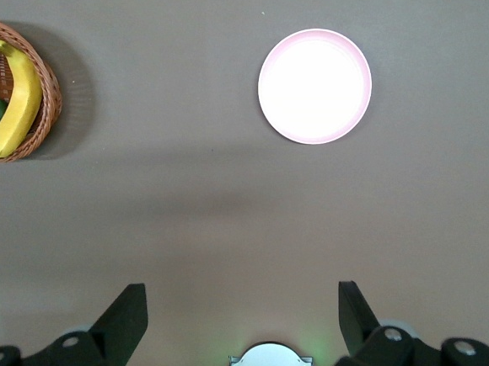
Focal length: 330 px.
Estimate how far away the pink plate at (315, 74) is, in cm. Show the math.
Real size: about 19.7 cm
Edge pixels: (314, 29), (314, 143)
Size in pixels = 143 - 29 = 114 px
Distance from the camera = focal length * real size / size in pixels = 330 * 19.7 / 114 = 57.0 cm
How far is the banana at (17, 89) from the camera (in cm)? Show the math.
Real size: about 16.6 cm
Edge pixels: (17, 49), (17, 146)
Size in pixels = 146 - 49 = 97 px
Distance from the camera = focal length * real size / size in pixels = 330 * 16.6 / 97 = 56.5 cm
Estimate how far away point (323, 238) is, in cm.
65.1
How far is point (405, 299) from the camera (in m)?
0.673
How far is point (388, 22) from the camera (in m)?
0.560
